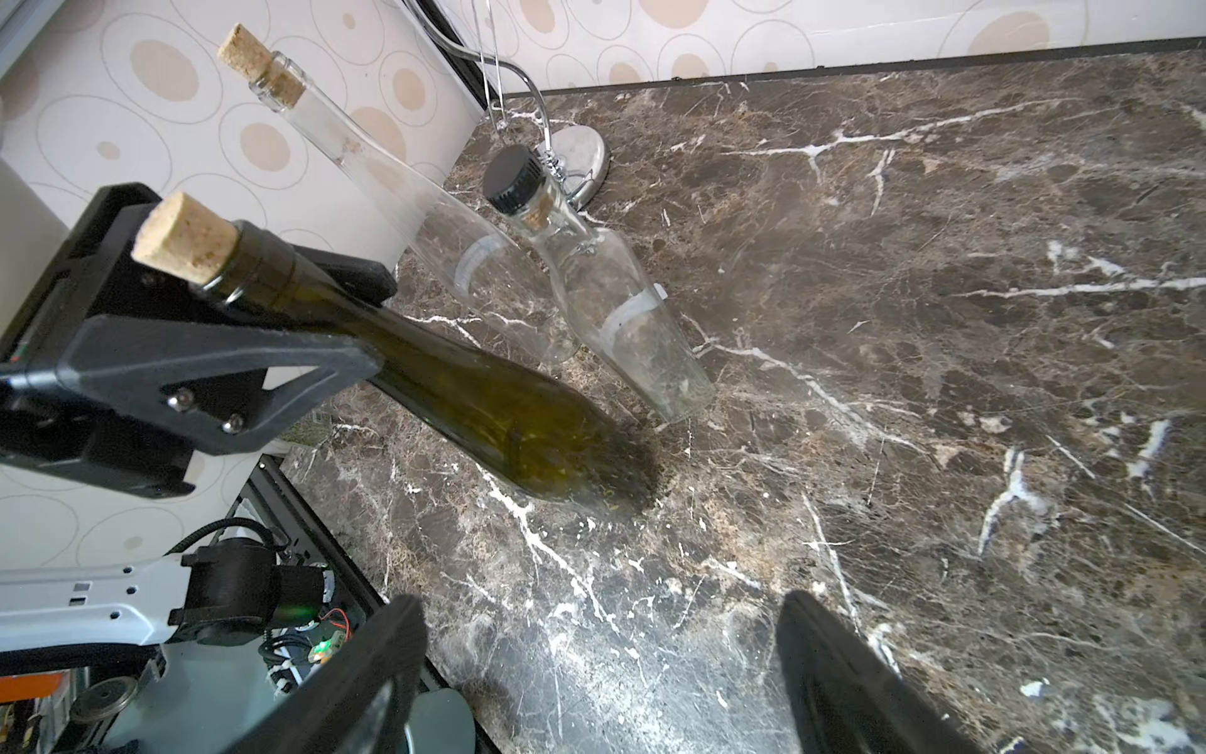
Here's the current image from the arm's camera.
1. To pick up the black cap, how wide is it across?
1.1 in
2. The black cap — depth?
7.1 in
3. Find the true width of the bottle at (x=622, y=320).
2.0 in
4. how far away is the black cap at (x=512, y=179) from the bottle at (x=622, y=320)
4.0 in
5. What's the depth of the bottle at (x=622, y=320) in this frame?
10.0 in
